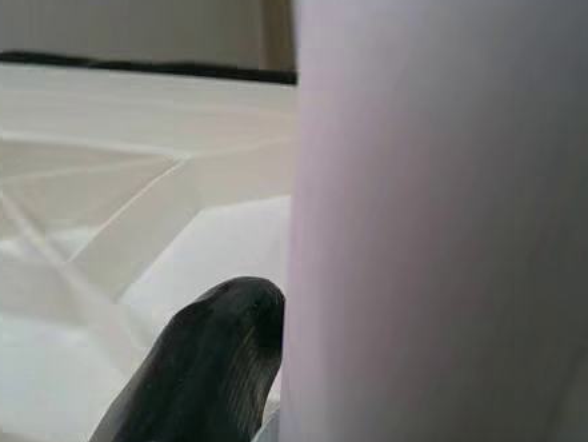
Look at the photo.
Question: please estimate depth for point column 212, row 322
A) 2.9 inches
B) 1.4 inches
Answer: A

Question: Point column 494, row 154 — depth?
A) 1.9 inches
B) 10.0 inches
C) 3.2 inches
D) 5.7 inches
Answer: A

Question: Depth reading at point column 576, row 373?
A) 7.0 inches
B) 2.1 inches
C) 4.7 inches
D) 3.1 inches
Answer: B

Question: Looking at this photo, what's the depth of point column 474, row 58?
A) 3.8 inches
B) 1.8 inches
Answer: B

